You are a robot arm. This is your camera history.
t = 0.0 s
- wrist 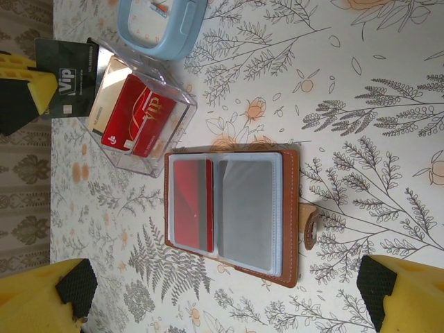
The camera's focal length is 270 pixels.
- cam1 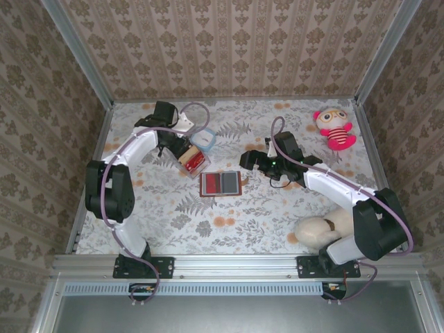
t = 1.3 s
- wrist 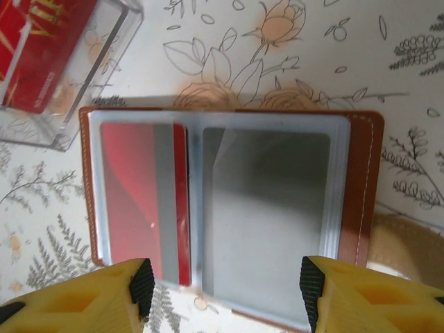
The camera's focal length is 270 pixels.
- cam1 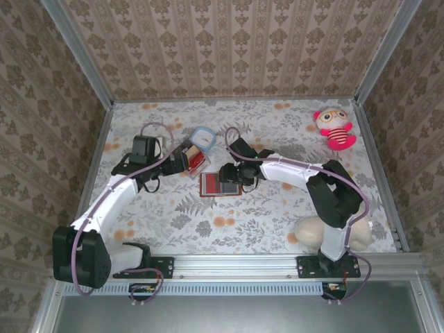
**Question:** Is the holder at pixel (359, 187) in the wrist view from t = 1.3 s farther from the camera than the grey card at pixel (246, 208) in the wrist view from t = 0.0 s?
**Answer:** no

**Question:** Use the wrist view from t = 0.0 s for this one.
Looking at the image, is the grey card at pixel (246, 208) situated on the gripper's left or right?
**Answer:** right

